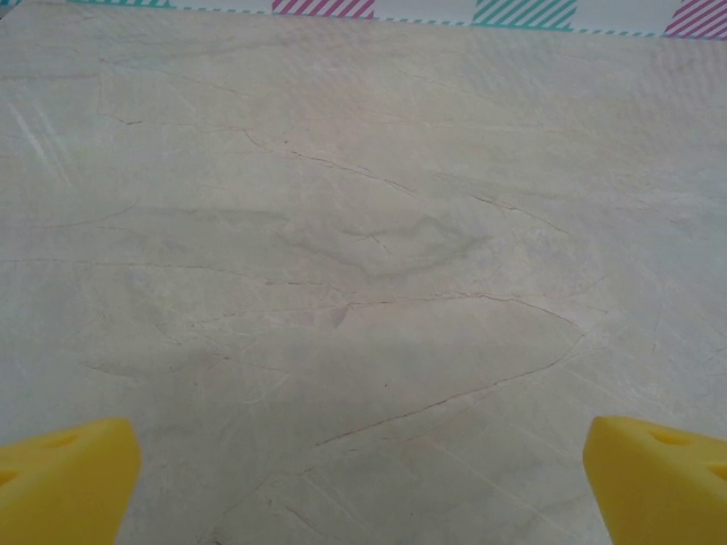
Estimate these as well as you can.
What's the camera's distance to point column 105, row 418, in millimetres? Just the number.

153

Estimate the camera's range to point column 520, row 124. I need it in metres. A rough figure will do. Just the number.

0.28

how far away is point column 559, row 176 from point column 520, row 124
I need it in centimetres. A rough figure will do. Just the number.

5

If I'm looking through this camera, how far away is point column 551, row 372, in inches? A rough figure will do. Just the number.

7

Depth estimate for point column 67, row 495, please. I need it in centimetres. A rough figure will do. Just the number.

7

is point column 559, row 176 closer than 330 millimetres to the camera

yes

